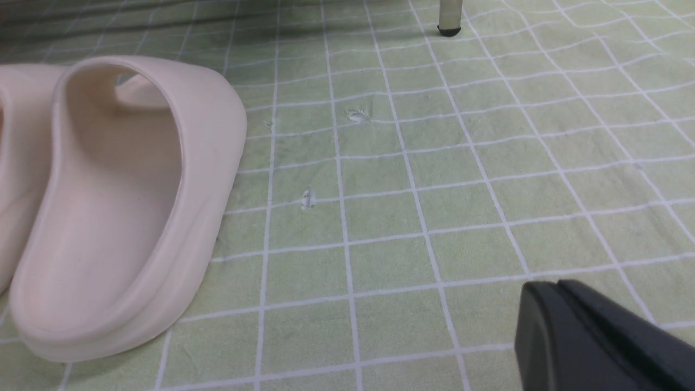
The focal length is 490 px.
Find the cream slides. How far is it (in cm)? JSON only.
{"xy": [120, 201], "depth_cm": 31.6}
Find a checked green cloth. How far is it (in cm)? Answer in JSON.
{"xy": [434, 190], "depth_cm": 32.8}
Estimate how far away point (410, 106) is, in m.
0.401
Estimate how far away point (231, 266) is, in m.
0.296
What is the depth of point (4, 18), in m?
0.623
